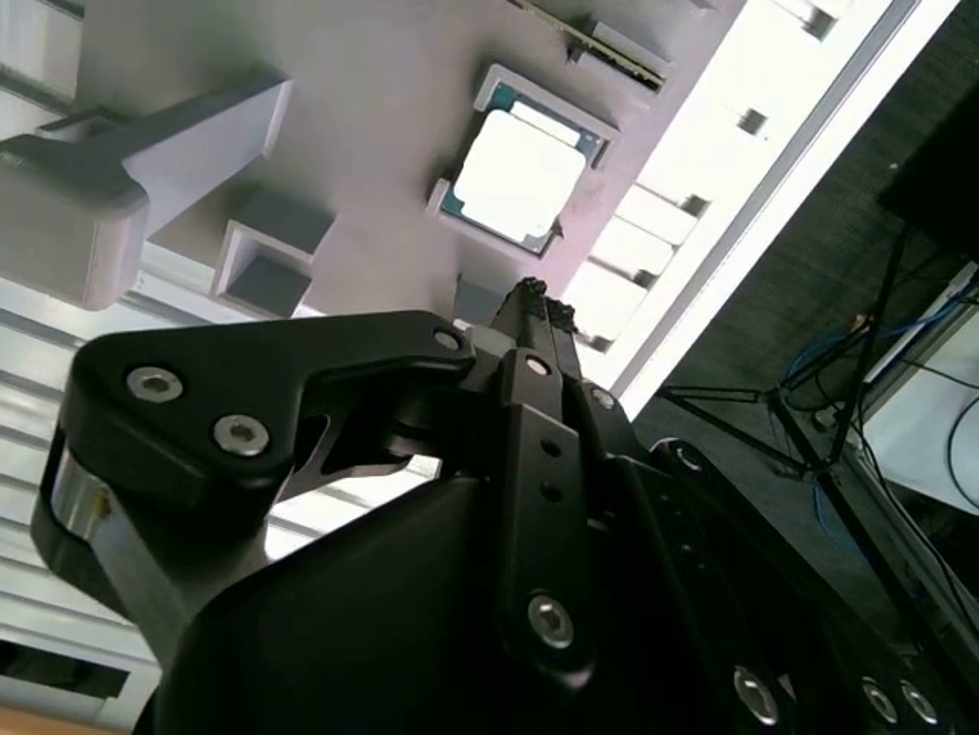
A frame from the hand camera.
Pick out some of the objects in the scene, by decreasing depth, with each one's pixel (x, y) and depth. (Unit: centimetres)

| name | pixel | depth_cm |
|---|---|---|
| black metal stand | [811, 466] | 99.5 |
| gray plastic slot holder | [271, 247] | 27.0 |

